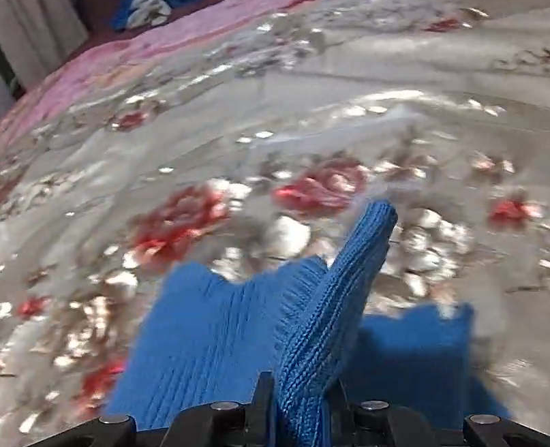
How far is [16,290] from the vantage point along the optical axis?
0.461 m

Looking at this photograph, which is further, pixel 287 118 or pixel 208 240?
pixel 287 118

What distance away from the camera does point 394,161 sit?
1.244 feet

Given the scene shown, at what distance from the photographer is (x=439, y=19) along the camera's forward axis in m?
0.536

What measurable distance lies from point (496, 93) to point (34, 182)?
1.864 feet

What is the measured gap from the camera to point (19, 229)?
55.9 cm

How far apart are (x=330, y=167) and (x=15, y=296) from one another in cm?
32.3

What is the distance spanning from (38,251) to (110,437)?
1.576 ft

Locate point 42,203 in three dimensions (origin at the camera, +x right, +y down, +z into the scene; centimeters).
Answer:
(-28.8, -2.8, 58.6)

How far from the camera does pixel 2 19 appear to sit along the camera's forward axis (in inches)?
76.57

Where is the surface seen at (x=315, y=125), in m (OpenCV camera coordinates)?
(0.036, -0.090, 0.459)

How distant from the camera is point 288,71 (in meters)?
0.561

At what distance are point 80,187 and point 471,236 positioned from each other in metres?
0.453

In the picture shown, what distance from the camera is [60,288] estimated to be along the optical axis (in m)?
0.435

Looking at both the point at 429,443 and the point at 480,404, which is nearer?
the point at 429,443

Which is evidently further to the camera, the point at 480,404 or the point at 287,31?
the point at 287,31

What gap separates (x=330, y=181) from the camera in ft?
1.280
